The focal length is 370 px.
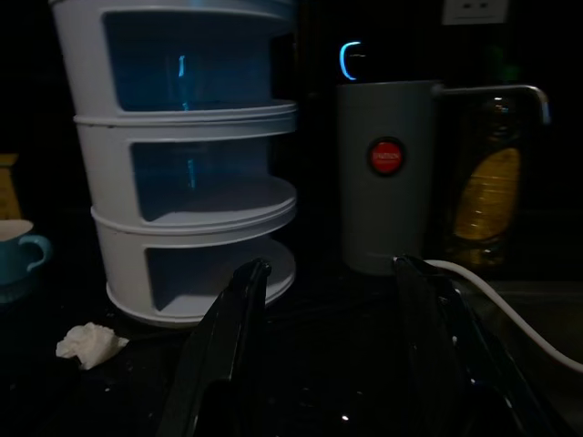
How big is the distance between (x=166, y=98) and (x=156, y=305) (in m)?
0.242

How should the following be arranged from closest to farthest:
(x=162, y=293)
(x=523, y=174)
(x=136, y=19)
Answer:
1. (x=136, y=19)
2. (x=162, y=293)
3. (x=523, y=174)

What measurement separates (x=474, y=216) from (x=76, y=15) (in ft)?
1.614

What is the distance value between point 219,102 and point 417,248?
31.3 cm

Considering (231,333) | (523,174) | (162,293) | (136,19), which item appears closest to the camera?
(231,333)

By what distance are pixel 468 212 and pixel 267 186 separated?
0.277 m

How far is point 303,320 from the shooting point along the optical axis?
38.9 cm

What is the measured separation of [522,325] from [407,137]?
25.9 cm

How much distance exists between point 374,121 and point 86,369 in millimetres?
367

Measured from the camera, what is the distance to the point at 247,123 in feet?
1.069

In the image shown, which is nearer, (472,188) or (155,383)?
(155,383)

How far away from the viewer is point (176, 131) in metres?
0.306

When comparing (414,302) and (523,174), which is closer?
(414,302)

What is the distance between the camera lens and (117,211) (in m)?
0.334

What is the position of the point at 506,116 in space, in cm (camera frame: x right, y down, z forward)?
(25.6, -11.9, 44.3)

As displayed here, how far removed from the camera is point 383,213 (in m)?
0.439

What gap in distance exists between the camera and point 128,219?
33.2cm

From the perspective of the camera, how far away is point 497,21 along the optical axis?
18.39 inches

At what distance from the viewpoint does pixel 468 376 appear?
0.208ft

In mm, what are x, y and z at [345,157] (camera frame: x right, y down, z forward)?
(62, -69, 442)

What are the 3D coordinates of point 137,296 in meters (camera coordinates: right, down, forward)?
(-0.154, 0.079, 0.364)

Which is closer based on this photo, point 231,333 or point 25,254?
point 231,333

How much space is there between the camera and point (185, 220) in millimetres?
348
